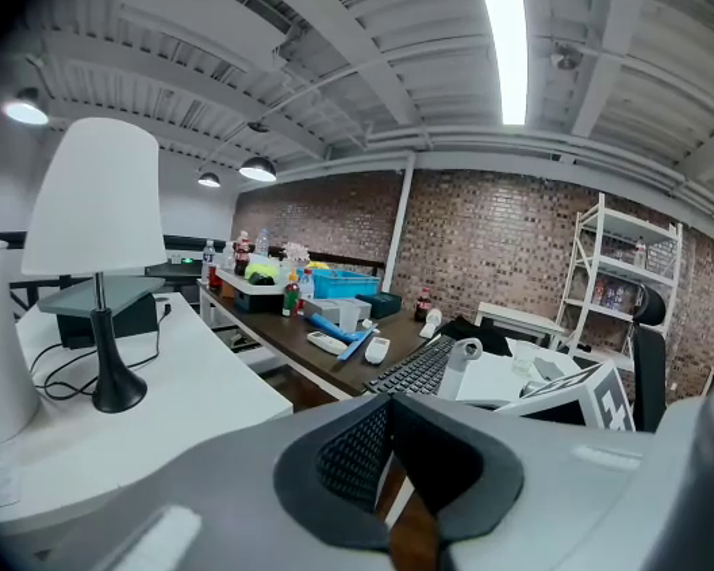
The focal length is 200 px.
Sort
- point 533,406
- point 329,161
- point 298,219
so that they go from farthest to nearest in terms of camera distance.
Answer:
point 298,219 > point 329,161 > point 533,406

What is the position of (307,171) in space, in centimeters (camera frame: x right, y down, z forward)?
(-98.9, -220.3, 369.6)

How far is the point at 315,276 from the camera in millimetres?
890

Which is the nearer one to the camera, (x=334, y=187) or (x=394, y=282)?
(x=394, y=282)

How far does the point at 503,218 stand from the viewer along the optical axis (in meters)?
1.958

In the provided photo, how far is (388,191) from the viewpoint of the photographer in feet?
9.141

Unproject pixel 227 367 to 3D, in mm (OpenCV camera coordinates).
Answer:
(-258, 156, 357)

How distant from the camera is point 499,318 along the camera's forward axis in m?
1.539

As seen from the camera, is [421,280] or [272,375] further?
[421,280]

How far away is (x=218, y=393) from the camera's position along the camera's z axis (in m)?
0.282

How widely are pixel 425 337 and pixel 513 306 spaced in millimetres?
1945

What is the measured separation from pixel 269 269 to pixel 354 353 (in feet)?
1.618

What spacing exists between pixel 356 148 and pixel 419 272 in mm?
2399

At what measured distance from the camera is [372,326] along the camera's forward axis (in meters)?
0.726

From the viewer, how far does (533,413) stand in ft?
0.266

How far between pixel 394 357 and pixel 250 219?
5422 millimetres

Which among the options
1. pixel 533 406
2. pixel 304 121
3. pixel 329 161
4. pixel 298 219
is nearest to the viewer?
pixel 533 406

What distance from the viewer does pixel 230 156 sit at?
12.897 feet

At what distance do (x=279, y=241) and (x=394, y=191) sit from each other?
257.2 cm

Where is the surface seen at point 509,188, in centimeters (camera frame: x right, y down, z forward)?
(175.1, -118.3, 189.6)

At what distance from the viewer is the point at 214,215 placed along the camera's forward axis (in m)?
4.510

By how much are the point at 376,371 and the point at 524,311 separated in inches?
90.97

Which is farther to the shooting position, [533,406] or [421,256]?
[421,256]
